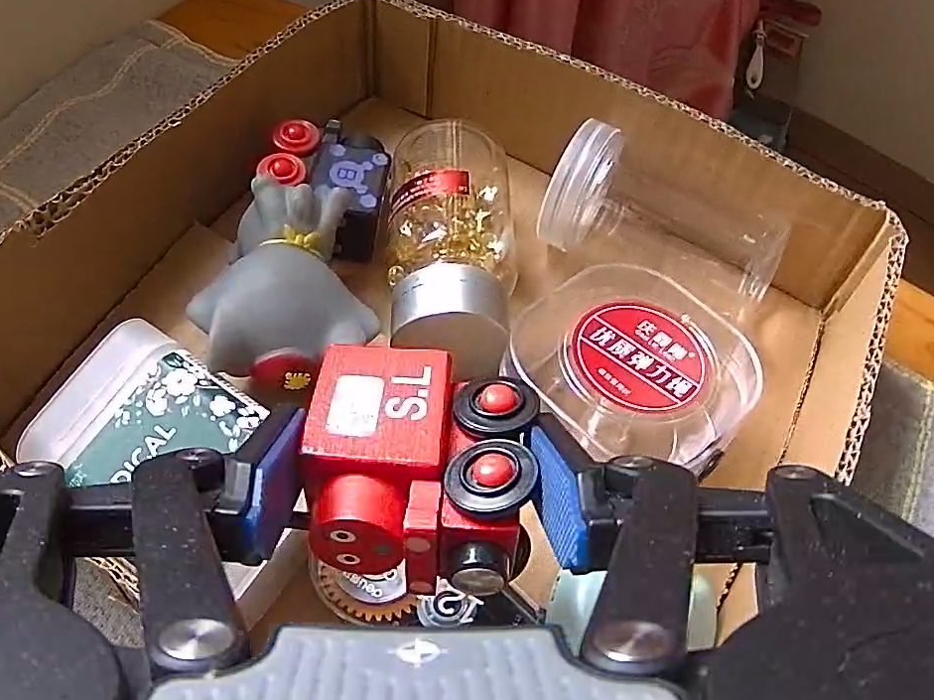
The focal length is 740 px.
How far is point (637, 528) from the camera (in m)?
0.077
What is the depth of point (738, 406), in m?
0.209
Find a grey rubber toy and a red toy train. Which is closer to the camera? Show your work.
Grey rubber toy: at (279, 306), depth ~ 22.3 cm
Red toy train: at (417, 467), depth ~ 12.4 cm
Comparison: 12.4 < 22.3
Closer to the camera: red toy train
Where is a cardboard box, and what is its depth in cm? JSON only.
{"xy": [135, 233], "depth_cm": 26.7}
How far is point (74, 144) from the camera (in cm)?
35.2
